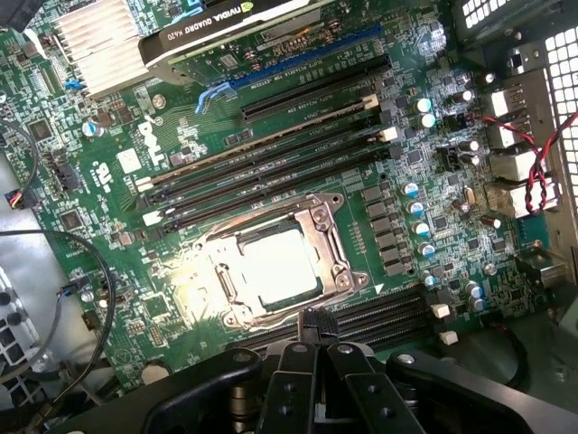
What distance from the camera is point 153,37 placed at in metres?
0.146

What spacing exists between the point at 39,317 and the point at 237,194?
7.34 inches

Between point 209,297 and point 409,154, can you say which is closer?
point 409,154

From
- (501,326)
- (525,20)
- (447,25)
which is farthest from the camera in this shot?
(501,326)

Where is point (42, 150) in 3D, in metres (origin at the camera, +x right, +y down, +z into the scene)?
(-0.157, -0.045, 0.225)

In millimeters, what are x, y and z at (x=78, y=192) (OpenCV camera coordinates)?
(-138, -19, 231)

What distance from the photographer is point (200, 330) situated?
9.86 inches

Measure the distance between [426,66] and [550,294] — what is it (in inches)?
6.43

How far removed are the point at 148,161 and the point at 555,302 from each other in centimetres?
27.6

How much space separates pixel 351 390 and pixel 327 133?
0.161 m

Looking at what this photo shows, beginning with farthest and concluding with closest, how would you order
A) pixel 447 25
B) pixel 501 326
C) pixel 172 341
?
pixel 172 341, pixel 501 326, pixel 447 25

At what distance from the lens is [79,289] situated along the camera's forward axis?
0.770 ft

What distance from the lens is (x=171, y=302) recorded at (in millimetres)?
246

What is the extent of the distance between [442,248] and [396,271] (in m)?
0.035

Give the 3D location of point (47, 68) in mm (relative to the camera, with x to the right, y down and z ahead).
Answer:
(-147, -93, 214)

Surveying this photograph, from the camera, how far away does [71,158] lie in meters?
0.226

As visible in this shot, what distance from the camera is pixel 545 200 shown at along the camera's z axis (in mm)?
192

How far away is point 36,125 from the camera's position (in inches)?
8.71

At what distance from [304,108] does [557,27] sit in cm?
12.7

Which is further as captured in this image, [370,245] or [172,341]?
[172,341]

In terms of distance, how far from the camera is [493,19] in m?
0.168

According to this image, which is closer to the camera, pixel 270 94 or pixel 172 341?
pixel 270 94

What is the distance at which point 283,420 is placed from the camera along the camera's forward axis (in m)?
0.071
